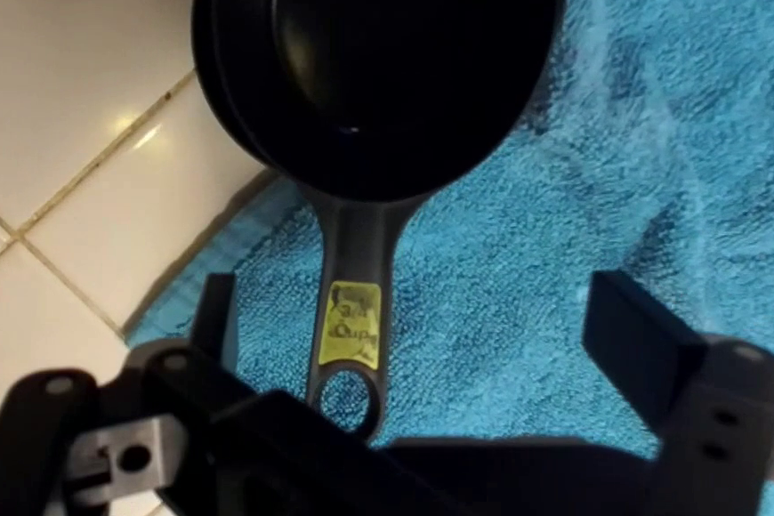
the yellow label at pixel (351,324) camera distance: 19.5 cm
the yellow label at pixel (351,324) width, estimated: 1.7 cm
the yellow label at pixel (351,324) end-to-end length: 2.4 cm
